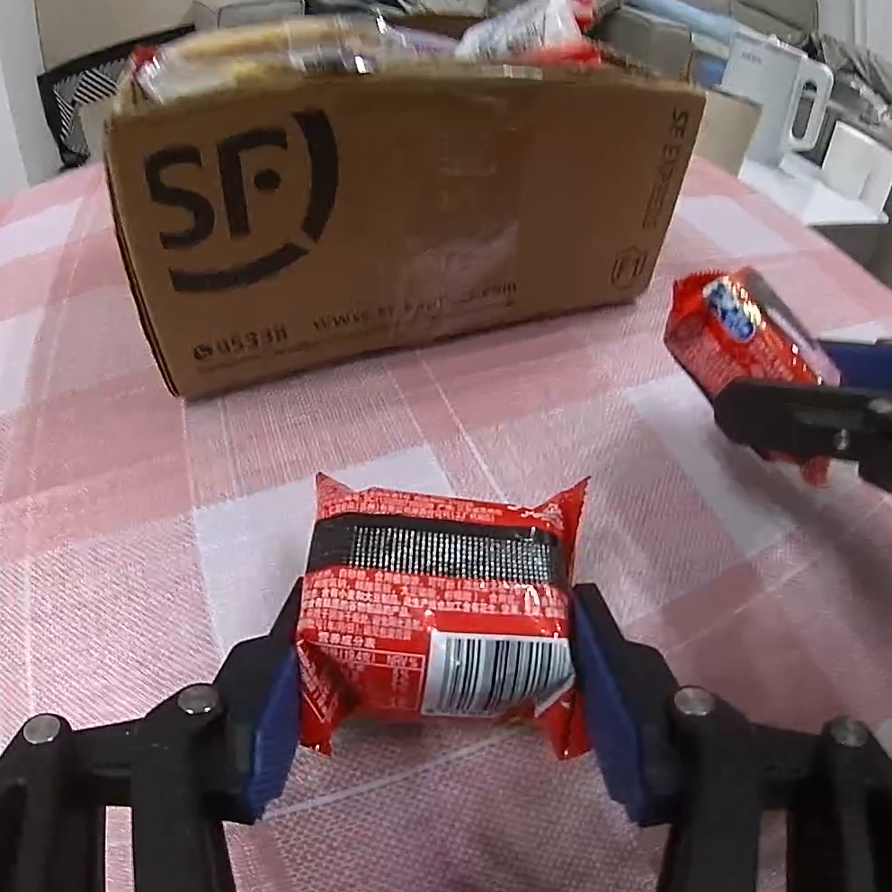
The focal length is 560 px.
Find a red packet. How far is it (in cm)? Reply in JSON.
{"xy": [434, 606], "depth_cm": 10.1}
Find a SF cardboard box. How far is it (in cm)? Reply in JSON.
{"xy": [299, 220], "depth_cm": 18.2}
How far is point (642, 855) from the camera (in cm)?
12.5
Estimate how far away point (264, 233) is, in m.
0.18
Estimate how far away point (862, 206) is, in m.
0.96
